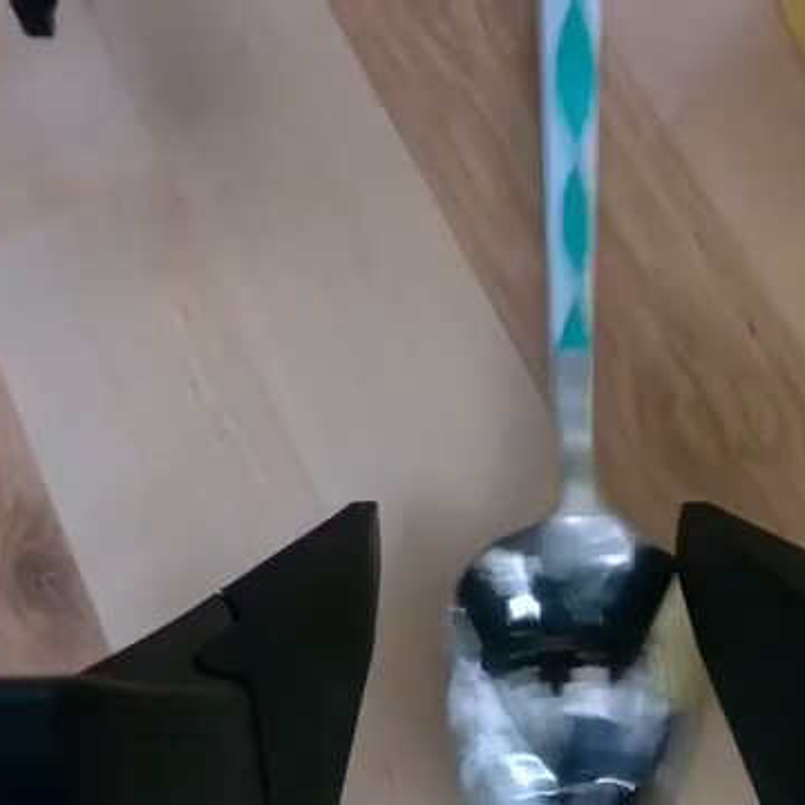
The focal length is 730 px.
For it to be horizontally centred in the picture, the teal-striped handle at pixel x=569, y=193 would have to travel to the left.
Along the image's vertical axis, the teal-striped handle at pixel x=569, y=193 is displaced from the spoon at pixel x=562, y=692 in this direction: up.
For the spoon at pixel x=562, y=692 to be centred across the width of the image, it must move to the left.
